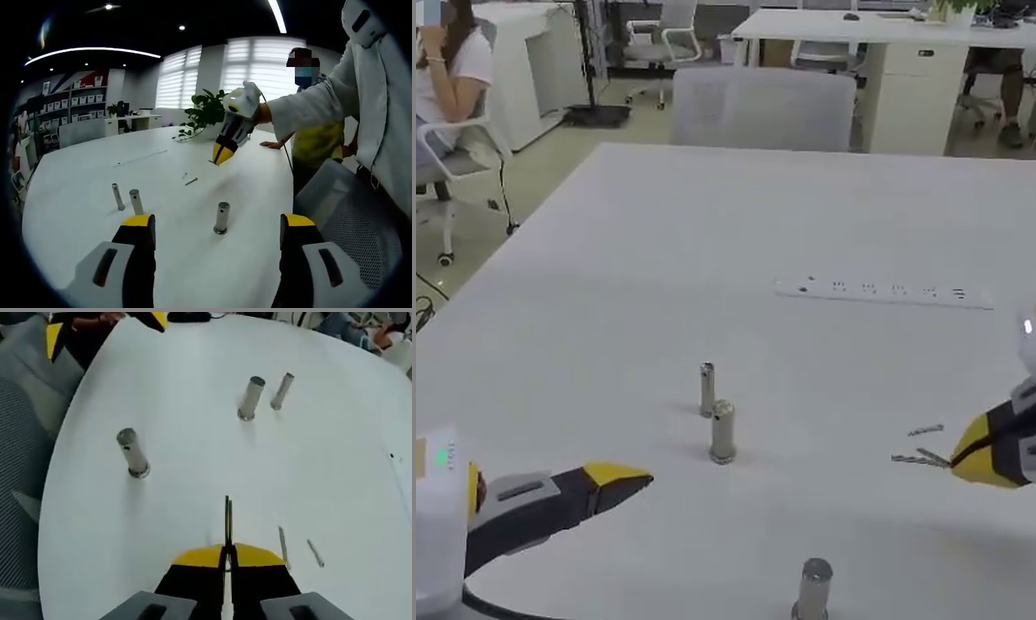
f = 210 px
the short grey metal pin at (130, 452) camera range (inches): 7.3
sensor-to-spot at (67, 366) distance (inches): 10.9
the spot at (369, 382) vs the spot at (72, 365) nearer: spot at (72, 365)
